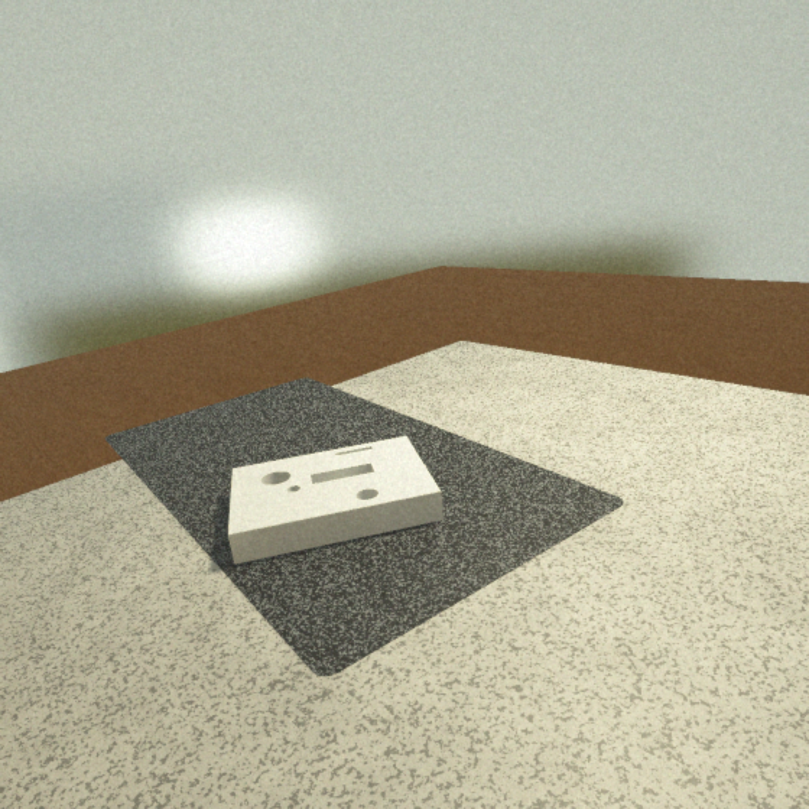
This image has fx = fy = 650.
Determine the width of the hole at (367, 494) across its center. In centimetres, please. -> ~1.8 centimeters
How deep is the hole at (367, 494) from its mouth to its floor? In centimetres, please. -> ~0.8 centimeters
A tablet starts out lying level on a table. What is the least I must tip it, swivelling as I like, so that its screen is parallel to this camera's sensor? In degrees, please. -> ~70°
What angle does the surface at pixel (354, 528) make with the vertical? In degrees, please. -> ~0°
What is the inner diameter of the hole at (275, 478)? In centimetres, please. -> ~2.6 centimeters
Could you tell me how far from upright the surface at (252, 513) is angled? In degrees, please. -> ~90°
